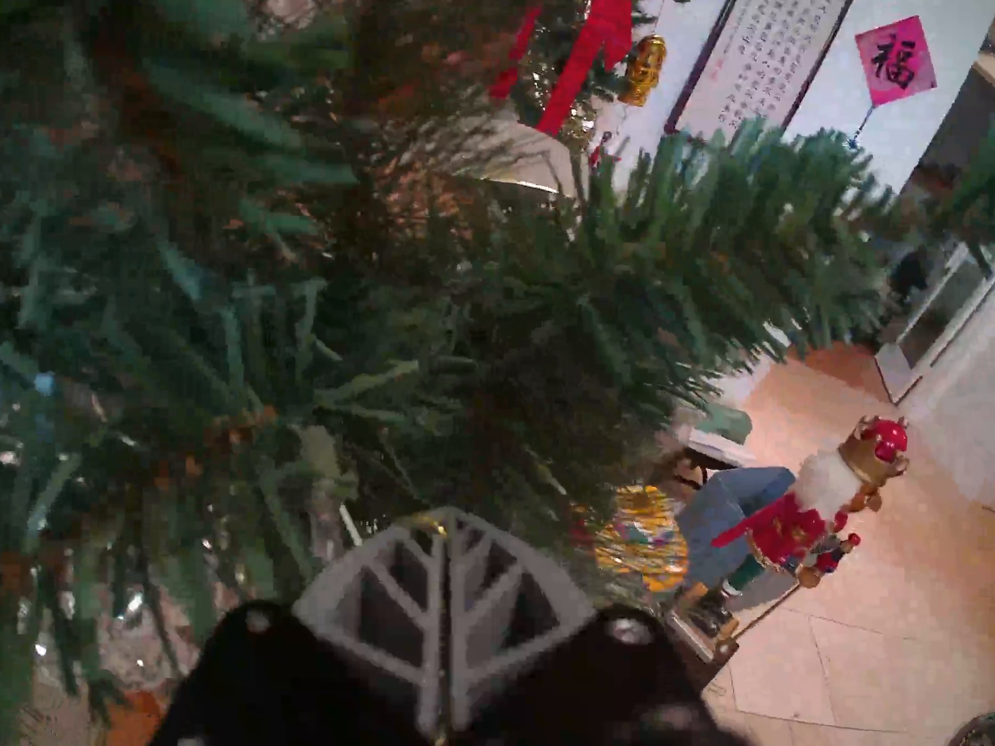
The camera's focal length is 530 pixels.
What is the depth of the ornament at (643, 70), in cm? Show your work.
Real span ≈ 12.4 cm
Edge pixels: (633, 105), (654, 34)
Apparent span = √((654 − 633)² + (105 − 34)²) = 74 px
Depth = focal length × real span ÷ apparent span = 530 × 12.4 ÷ 74 = 88.8 cm
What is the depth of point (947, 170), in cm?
279.1
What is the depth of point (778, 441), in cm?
245.0
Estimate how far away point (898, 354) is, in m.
3.35
